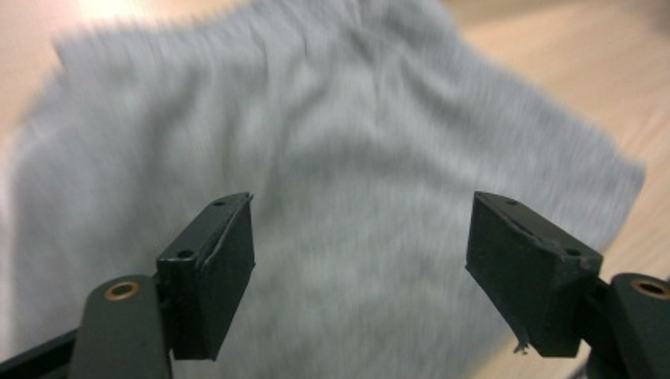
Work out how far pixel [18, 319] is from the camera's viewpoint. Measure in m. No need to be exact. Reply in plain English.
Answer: Pixel [18, 319] has a depth from the camera of 0.12 meters.
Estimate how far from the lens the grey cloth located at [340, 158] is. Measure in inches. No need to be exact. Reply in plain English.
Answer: The depth of the grey cloth located at [340, 158] is 7 inches.
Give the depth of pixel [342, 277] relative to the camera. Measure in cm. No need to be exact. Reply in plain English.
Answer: In camera coordinates, pixel [342, 277] has a depth of 13 centimeters.
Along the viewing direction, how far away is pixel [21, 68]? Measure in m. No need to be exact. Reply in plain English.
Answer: Looking through the camera, pixel [21, 68] is about 0.19 meters away.
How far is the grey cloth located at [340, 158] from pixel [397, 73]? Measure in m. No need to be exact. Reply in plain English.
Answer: The grey cloth located at [340, 158] and pixel [397, 73] sit about 0.08 meters from each other.
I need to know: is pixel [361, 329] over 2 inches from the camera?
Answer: Yes.
